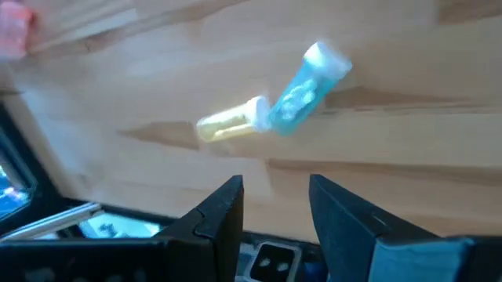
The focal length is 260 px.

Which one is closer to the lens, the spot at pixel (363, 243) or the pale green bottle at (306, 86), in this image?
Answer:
The spot at pixel (363, 243)
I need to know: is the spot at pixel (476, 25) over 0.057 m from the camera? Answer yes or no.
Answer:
Yes
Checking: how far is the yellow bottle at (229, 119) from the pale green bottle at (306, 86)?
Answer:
0.076 m
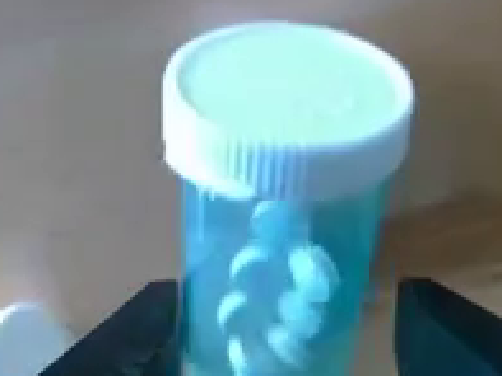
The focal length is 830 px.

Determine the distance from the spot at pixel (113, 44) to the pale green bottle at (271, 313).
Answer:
0.038 m
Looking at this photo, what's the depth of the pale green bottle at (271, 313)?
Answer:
0.099 m
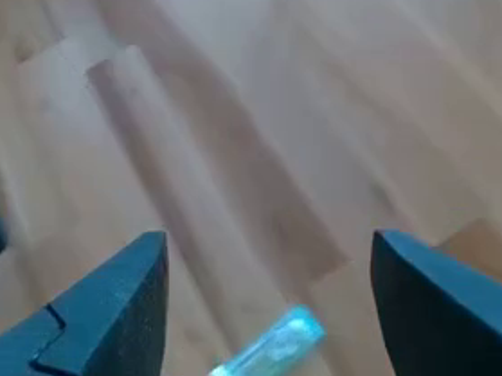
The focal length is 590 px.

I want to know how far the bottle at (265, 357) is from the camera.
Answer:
0.339 m
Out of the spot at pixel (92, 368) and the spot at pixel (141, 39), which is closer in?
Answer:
The spot at pixel (92, 368)
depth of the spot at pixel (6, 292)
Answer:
0.379 m
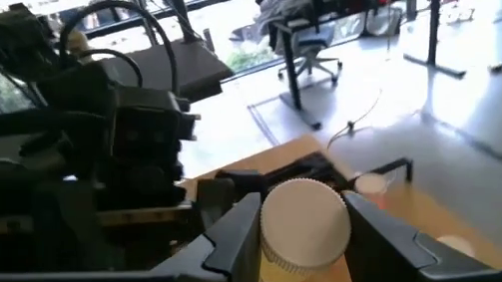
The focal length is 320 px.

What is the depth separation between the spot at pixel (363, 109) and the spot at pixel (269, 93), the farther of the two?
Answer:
0.699 m
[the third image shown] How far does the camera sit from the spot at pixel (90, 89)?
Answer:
0.435 m
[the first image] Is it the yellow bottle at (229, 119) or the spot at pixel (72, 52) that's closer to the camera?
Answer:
The yellow bottle at (229, 119)
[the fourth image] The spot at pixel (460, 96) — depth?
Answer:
2.344 m
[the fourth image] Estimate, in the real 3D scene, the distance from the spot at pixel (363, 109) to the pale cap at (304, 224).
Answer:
2.599 m
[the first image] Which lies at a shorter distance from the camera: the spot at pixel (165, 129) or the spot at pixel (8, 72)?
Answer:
The spot at pixel (165, 129)
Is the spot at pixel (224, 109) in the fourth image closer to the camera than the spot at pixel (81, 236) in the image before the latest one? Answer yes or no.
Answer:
No
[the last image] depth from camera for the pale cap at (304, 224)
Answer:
0.090 m
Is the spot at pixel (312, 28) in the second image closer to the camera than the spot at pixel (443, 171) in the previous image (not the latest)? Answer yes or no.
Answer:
Yes
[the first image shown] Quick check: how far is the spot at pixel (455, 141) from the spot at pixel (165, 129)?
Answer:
0.242 m
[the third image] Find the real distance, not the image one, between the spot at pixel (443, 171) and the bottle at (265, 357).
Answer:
0.156 m
